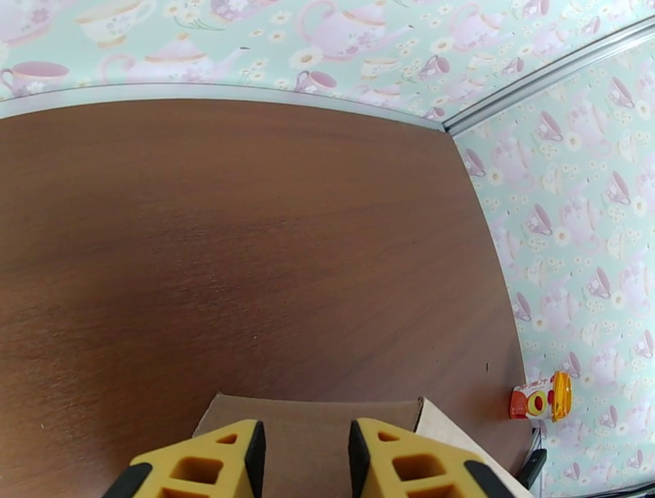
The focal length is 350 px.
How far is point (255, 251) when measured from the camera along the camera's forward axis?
27.2 centimetres

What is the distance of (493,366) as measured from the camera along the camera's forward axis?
479 millimetres

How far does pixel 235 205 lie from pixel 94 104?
149 millimetres

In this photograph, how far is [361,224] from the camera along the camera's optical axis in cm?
35.9

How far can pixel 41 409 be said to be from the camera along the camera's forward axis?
142mm

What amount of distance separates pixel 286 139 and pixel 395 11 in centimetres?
18.6

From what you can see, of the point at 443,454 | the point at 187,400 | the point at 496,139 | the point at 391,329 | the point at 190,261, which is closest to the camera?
the point at 443,454

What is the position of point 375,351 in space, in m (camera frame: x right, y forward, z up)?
(0.063, 0.322, -0.090)

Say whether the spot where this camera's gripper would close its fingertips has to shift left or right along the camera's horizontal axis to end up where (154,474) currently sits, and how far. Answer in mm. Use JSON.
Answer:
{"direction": "left", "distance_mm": 36}

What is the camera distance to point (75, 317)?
17.5 cm

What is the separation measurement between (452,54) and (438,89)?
10.8 cm

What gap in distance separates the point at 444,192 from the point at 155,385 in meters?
0.477

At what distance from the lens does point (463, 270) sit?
47.7 cm

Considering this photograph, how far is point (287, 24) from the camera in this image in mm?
265

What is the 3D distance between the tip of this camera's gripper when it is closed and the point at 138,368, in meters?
0.153

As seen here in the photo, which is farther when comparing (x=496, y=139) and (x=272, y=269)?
(x=496, y=139)

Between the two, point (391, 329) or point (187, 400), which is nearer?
point (187, 400)

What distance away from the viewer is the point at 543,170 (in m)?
0.546

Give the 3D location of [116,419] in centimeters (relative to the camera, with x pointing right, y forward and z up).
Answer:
(-12.1, 17.3, -10.1)

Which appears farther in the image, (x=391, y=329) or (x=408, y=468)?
(x=391, y=329)

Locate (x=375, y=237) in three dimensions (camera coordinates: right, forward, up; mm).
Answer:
(70, 367, 22)

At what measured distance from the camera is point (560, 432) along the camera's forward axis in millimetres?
560

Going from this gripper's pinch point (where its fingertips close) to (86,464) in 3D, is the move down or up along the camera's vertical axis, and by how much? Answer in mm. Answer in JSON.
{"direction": "down", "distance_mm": 81}

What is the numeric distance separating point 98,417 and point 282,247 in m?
0.196

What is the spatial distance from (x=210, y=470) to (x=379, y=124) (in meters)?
0.458

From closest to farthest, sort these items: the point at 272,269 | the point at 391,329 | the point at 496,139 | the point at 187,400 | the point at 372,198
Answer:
the point at 187,400, the point at 272,269, the point at 391,329, the point at 372,198, the point at 496,139

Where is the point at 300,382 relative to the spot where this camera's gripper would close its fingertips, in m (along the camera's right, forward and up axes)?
(-0.010, 0.172, -0.050)
